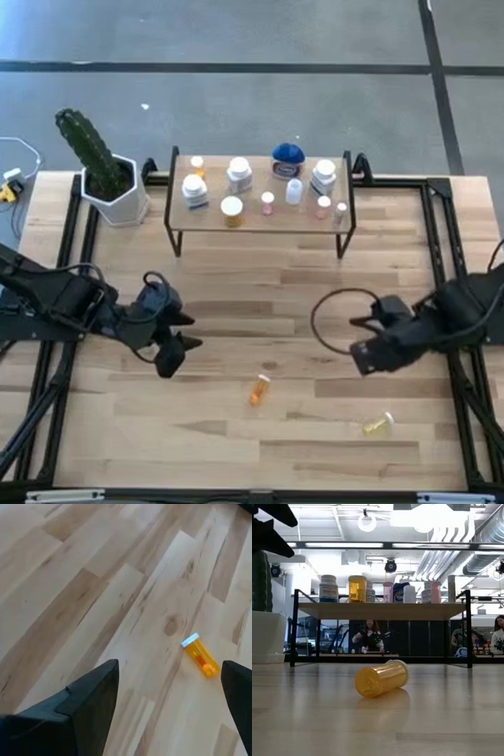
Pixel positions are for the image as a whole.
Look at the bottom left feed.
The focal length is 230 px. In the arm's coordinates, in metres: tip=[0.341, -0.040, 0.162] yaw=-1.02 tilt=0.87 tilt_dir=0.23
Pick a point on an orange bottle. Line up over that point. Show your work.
Orange bottle: pixel (200, 655)
Spot straight below the gripper: (108, 714)
Offset right in the image ≈ 0.119 m
Offset up in the image ≈ 0.082 m
Image right, in the arm's axes = (cos(yaw), sin(yaw)) = (cos(-1.02), sin(-1.02)) = (0.523, -0.852)
Image up, in the arm's axes = (-sin(yaw), cos(yaw)) = (0.852, 0.523)
Move = offset right · image right + offset up · image up = 0.119 · (0.523, -0.852) + 0.082 · (0.852, 0.523) = (0.132, -0.059) m
New position = tip + move = (0.341, -0.040) + (0.132, -0.059) = (0.473, -0.099) m
Length of the move = √(0.132² + (-0.059)²) = 0.145 m
Lined up before the move (within 0.02 m)? 0.145 ≥ 0.02, so no
